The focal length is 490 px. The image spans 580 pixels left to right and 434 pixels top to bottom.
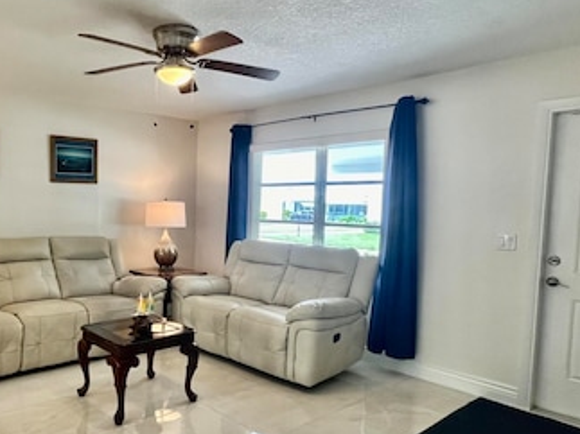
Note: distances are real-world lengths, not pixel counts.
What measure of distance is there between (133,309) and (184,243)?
1.74 meters

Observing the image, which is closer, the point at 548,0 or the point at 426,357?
the point at 548,0

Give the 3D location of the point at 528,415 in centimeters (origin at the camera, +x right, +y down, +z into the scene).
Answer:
(149, 131, 353)

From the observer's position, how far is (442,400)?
11.9ft

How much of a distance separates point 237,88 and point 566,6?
2.32 metres

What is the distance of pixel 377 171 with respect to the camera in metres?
4.48

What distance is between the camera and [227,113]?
17.8 ft

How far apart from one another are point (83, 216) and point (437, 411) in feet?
11.6

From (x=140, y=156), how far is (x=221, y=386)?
9.06 ft

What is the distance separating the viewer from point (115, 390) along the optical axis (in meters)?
2.98

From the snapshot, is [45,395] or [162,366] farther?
[162,366]

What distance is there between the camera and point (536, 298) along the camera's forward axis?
3.63 m

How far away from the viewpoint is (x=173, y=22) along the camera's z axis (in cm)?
267

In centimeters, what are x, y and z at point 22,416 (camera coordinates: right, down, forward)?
(-163, 123, 263)

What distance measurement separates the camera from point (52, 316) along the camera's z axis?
3.40 meters

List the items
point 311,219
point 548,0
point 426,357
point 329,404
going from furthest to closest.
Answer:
point 311,219 → point 426,357 → point 329,404 → point 548,0

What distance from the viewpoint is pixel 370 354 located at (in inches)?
173

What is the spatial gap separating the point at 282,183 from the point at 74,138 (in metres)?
2.16

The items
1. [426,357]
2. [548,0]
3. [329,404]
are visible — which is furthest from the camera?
[426,357]

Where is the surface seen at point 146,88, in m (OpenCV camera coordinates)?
(-1.29, -1.13, 4.15)

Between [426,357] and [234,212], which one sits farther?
[234,212]

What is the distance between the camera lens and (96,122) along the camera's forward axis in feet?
15.5

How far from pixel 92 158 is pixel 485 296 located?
3.67 meters
